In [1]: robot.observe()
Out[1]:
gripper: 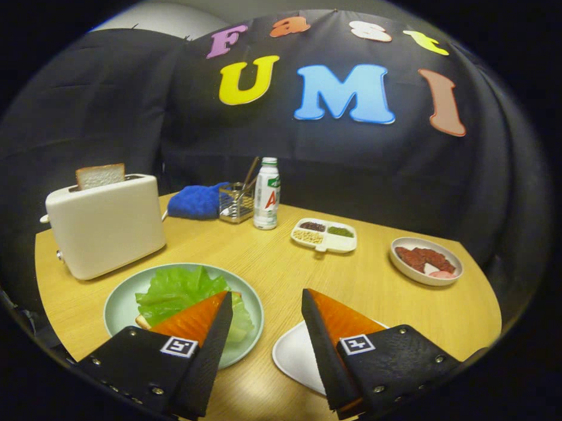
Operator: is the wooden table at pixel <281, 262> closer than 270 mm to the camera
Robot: no
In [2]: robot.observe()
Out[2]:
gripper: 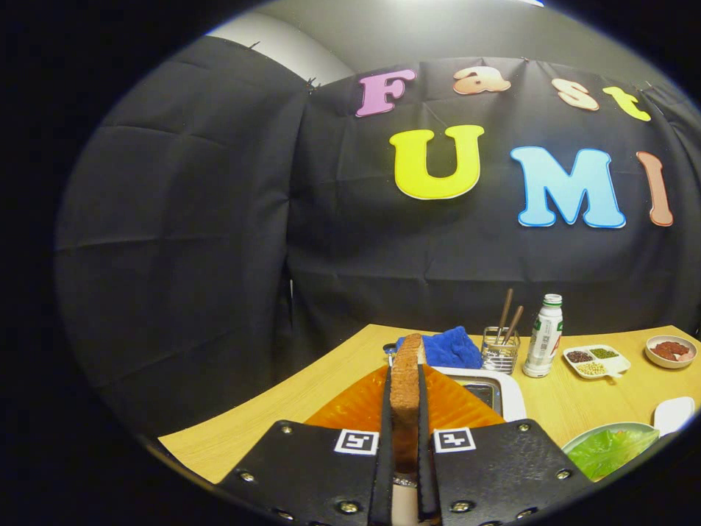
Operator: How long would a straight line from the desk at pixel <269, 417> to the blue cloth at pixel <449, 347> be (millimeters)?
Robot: approx. 375 mm
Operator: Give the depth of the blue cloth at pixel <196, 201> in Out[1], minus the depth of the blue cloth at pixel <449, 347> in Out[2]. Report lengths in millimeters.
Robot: 96 mm
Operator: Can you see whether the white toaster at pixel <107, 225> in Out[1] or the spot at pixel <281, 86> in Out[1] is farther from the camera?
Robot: the spot at pixel <281, 86> in Out[1]
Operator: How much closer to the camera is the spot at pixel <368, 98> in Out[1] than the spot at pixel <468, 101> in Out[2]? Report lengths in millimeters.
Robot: 85 mm
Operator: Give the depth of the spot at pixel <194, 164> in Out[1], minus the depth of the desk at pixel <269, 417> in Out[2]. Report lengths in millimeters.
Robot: 584 mm
